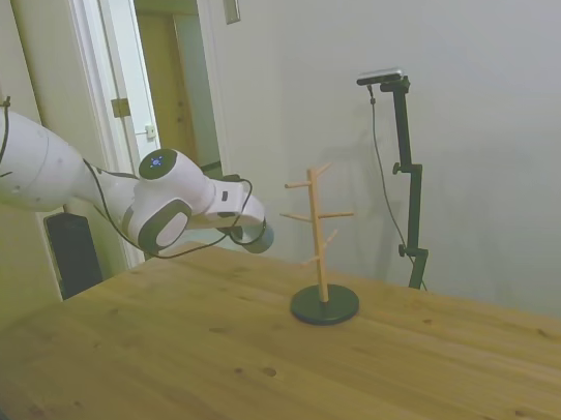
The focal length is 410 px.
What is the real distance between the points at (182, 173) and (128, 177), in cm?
13.2
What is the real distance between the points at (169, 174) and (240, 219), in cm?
21.8
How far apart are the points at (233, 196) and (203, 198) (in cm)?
6.3
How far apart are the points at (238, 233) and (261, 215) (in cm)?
12.0
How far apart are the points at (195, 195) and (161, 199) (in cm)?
6.3
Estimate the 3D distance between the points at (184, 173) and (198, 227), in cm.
22.2
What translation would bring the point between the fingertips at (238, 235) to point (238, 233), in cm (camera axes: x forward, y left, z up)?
-3.2, -0.1, 0.8
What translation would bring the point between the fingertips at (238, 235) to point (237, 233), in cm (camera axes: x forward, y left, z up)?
-4.1, 0.1, 0.9
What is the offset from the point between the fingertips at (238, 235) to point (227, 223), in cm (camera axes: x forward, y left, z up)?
-10.7, 2.1, 3.5
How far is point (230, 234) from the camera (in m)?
0.927
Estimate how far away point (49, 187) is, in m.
0.515
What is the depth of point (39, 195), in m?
0.512
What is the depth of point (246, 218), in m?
0.825
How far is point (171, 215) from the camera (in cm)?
69.0
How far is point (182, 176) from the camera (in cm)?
68.4
